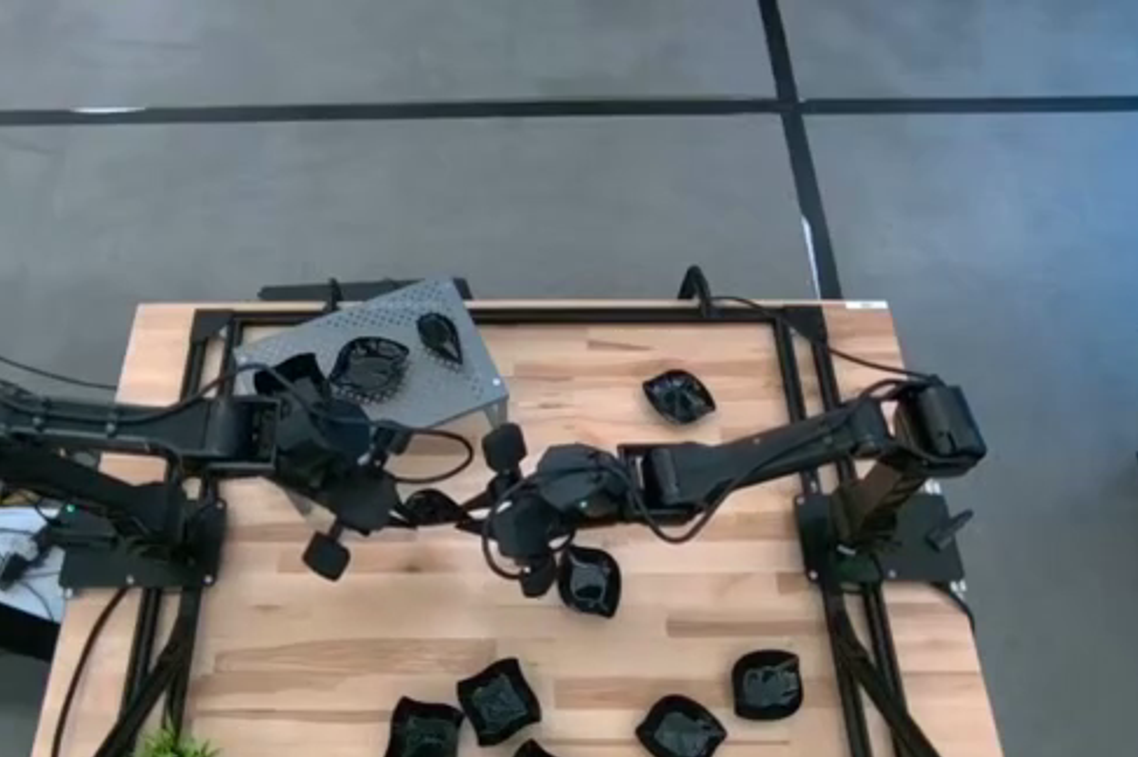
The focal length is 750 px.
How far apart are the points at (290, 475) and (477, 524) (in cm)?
21.7
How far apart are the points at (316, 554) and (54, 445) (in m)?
0.272
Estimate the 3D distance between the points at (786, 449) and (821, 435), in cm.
3.3
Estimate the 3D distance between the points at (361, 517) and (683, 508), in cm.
31.9
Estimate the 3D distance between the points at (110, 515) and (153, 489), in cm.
5.4
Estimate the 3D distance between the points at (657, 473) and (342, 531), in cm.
34.7
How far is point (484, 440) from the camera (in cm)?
78.5
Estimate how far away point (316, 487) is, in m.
0.770
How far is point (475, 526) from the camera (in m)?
0.840
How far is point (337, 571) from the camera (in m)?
0.797
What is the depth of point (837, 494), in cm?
90.0
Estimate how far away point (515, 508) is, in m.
0.756
